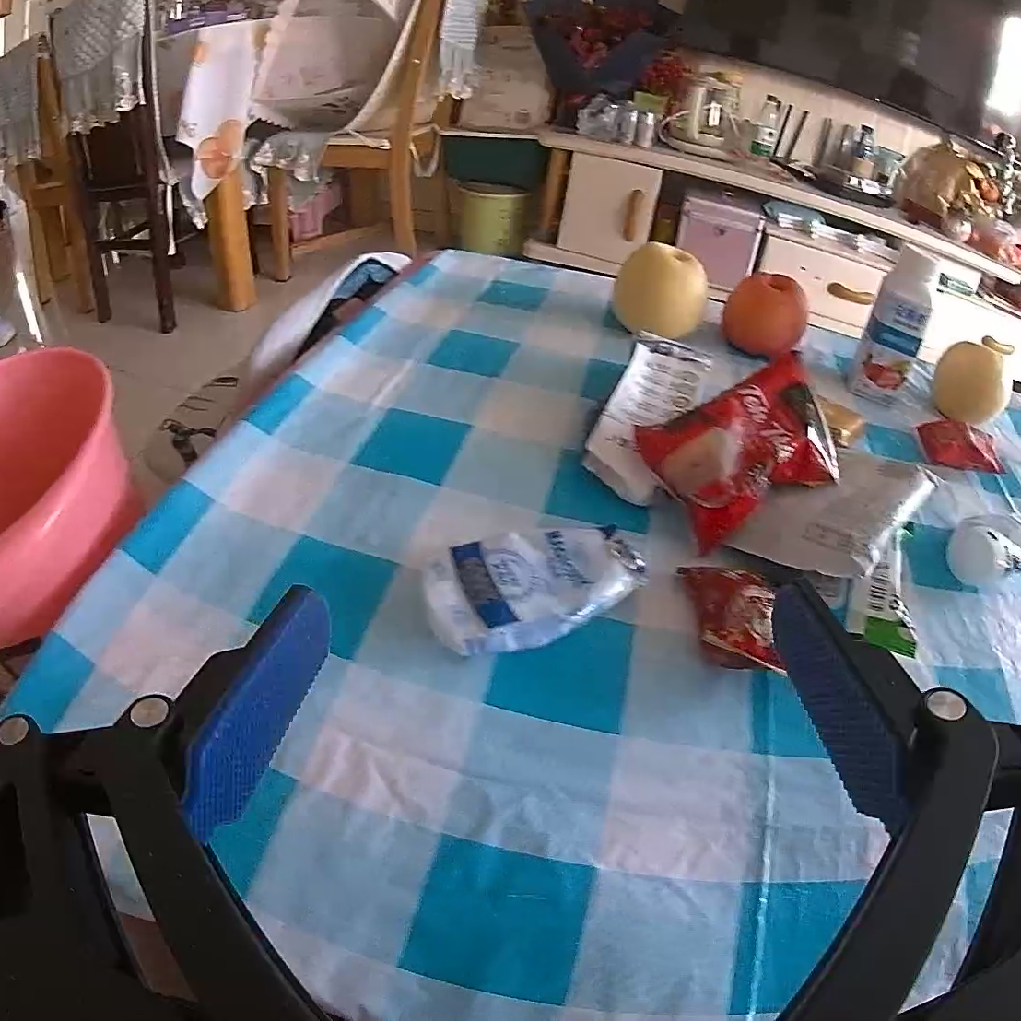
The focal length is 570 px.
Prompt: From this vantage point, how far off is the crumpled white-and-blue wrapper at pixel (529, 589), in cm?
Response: 22.7 centimetres.

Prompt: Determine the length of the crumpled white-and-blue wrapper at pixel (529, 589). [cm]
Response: 9.6 centimetres.

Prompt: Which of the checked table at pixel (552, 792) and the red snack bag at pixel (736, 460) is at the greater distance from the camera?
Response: The red snack bag.

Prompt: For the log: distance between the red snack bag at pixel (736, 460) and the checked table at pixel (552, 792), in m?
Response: 0.181 metres.

